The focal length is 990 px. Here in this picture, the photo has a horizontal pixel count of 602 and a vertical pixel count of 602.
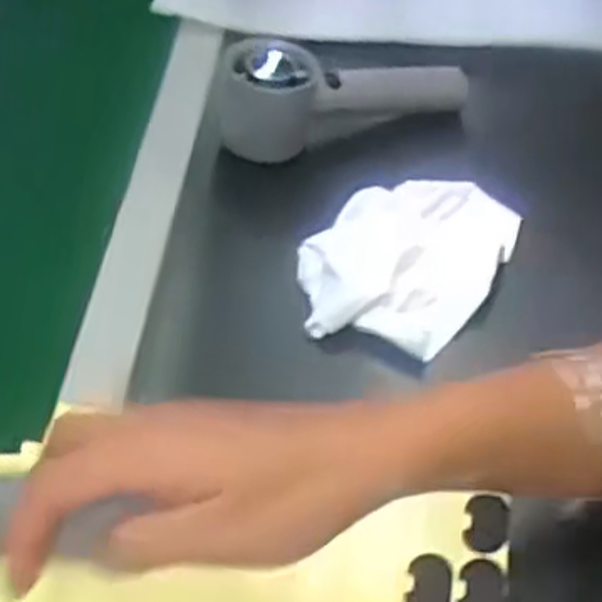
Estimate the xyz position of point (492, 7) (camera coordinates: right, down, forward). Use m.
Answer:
(0.180, -0.277, 0.926)

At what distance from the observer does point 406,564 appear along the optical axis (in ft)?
1.395

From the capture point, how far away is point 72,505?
33.8cm

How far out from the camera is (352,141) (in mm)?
637

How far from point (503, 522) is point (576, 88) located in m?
0.365

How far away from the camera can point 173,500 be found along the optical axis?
329 millimetres

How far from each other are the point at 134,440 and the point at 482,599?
0.170m

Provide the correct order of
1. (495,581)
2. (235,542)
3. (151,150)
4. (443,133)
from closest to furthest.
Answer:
(235,542) < (495,581) < (443,133) < (151,150)

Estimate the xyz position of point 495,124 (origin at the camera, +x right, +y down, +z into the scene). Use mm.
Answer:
(139, -126, 702)

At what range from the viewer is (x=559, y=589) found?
0.424 m

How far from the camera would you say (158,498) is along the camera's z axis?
330mm

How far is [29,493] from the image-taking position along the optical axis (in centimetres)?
34.3

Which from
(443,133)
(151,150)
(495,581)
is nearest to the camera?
(495,581)

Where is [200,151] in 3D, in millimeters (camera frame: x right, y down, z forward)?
(-63, -94, 624)

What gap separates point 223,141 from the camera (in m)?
0.620

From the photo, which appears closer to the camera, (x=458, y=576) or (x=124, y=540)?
(x=124, y=540)

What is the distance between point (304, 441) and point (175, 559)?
2.28 inches

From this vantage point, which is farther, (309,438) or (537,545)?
(537,545)

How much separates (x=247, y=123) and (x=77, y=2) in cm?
36.9

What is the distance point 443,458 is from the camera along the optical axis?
346 mm

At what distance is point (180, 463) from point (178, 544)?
0.086 feet

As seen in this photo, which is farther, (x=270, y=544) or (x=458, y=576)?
(x=458, y=576)

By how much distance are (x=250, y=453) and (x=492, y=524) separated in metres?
0.167
